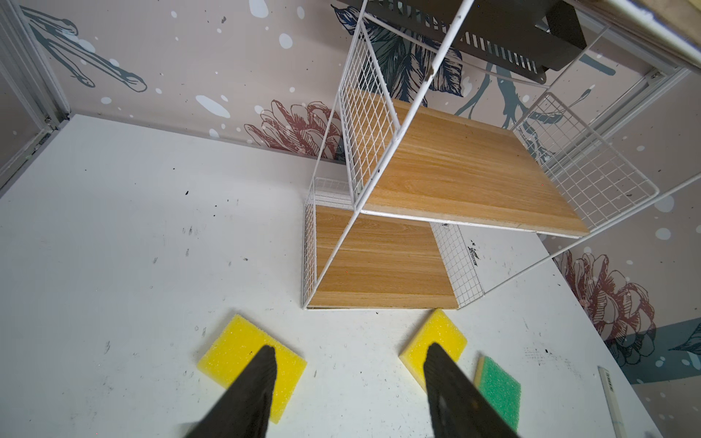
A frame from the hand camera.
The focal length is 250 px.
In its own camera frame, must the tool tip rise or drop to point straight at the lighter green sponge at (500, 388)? down
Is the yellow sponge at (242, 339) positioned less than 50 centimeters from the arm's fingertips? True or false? true
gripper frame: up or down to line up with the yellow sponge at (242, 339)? down
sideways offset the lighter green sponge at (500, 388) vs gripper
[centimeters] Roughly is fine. 25 centimeters to the right
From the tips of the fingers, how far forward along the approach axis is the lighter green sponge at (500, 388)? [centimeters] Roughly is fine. 17 centimeters
